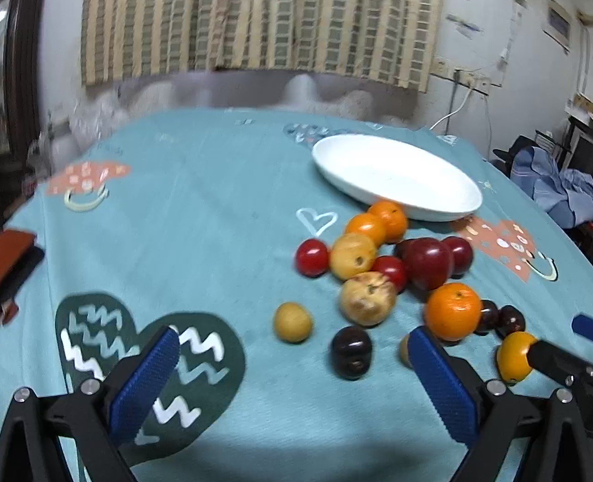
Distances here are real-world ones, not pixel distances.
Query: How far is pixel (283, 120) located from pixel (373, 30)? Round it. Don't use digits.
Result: Sixty-four centimetres.
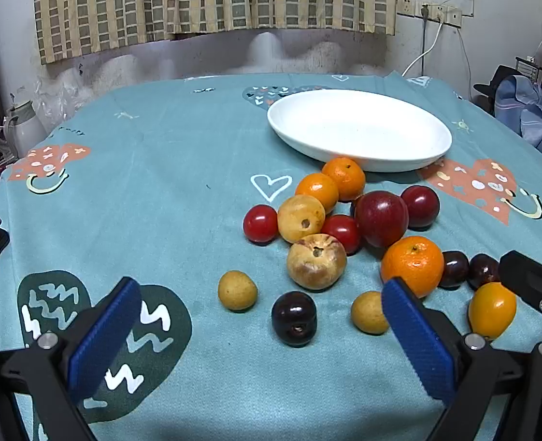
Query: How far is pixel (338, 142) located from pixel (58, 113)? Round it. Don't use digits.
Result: One hundred eleven centimetres.
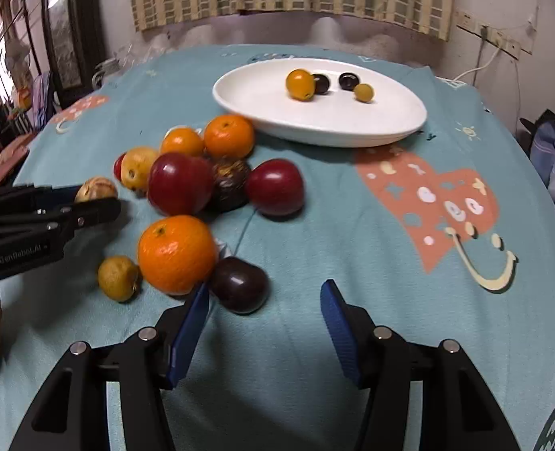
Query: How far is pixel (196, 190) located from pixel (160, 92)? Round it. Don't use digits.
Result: Thirty-two centimetres.
